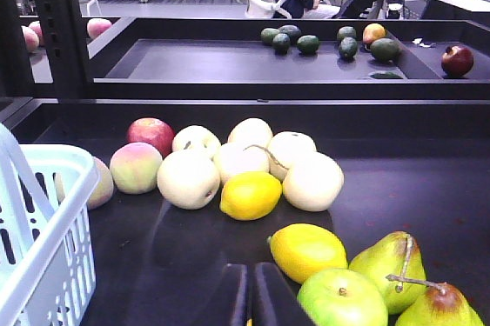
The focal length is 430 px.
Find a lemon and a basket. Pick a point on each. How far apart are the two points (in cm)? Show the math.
Lemon: pixel (305, 249), depth ≈ 45.2 cm
Basket: pixel (32, 256), depth ≈ 28.0 cm
Gap in the image plane ≈ 19.9 cm
Depth gap = 45.2 - 28.0 = 17.2 cm
Straight-line distance = sqrt(gap in the image plane^2 + depth gap^2) = sqrt(19.9^2 + 17.2^2) = 26.3 cm
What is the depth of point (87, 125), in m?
0.800
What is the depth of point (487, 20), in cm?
191.7
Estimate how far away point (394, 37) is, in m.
1.395
